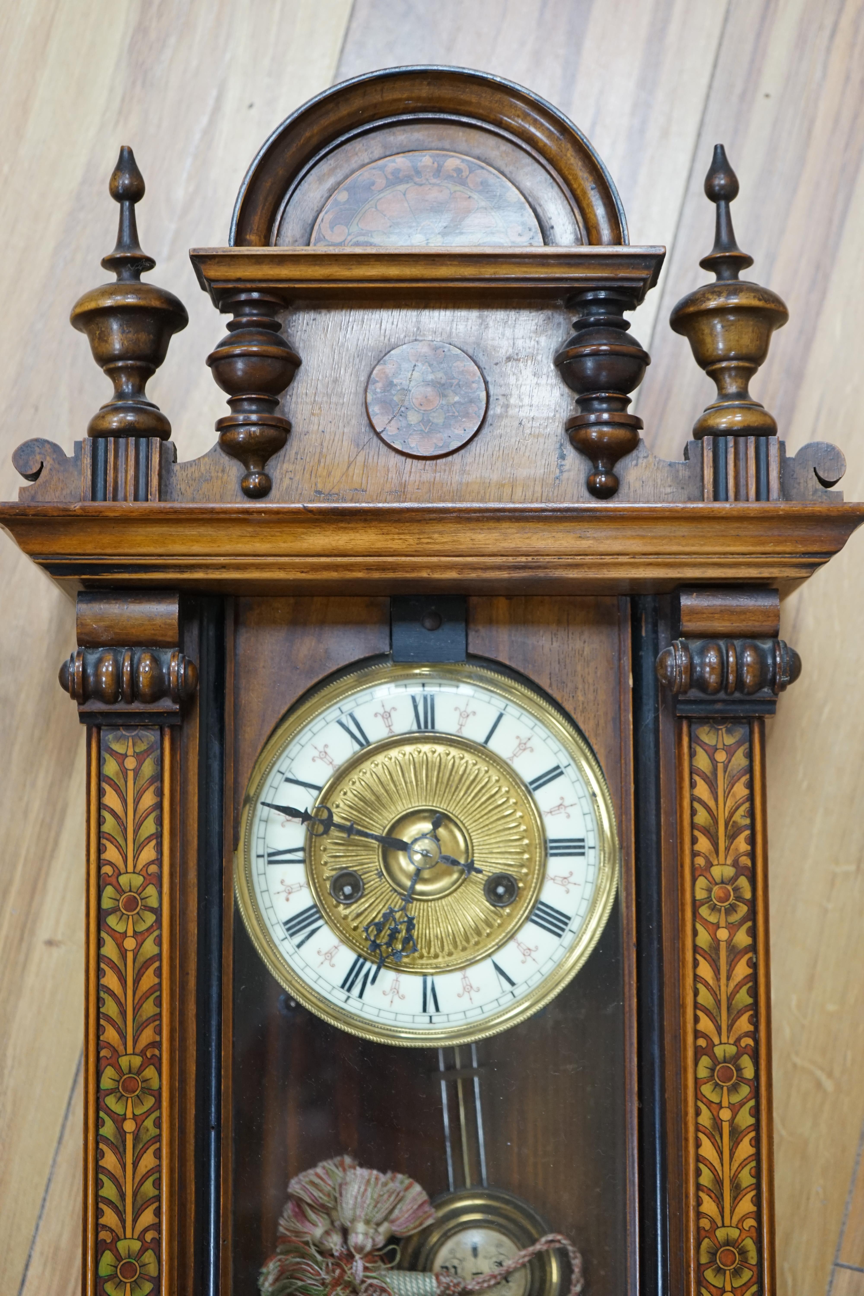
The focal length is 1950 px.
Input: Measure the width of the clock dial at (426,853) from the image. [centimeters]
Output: 17.6 cm
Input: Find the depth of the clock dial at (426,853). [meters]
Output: 0.897 m
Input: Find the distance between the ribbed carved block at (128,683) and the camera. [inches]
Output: 33.9 in
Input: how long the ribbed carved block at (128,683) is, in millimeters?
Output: 61 mm
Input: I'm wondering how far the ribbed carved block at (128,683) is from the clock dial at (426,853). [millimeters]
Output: 157 mm
